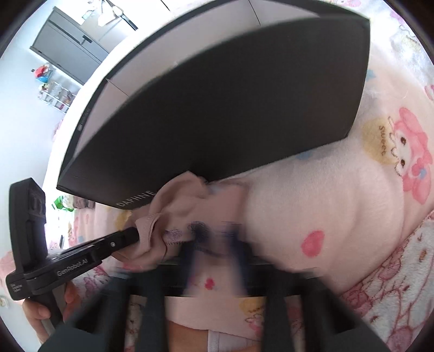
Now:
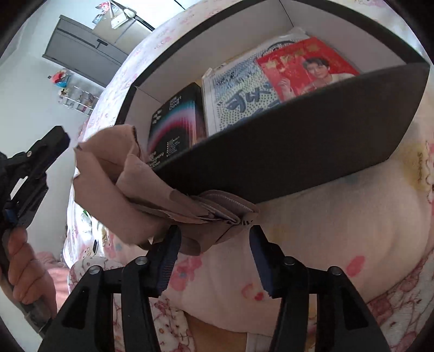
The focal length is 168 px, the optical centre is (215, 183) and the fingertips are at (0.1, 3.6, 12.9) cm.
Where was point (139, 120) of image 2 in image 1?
[102, 116]
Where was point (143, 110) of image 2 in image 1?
[109, 105]
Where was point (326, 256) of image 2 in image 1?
[279, 233]
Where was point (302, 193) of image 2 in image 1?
[249, 171]
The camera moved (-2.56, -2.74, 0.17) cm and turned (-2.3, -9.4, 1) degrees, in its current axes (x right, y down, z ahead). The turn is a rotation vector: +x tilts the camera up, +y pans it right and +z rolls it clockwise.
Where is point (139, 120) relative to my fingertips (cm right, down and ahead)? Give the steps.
Match in image 1: (102, 116)
Lens distortion: too large to triangulate
Depth ≈ 22.8 cm
Right of the camera ≈ -11.8 cm
Down from the camera ≈ -9.9 cm
Offset = (right, down, depth) − fingertips = (-11.8, -9.9, 22.8) − (0.1, 3.6, 12.9) = (-11.9, -13.5, 9.9) cm
Between the fingers? no
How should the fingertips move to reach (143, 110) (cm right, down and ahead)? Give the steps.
Match in image 1: (109, 105)
Lens distortion: too large to triangulate
Depth ≈ 24.0 cm
Right of the camera ≈ -11.8 cm
Down from the camera ≈ -12.0 cm
Offset = (right, down, depth) − fingertips = (-11.8, -12.0, 24.0) − (0.1, 3.6, 12.9) = (-11.9, -15.6, 11.1) cm
Between the fingers? no
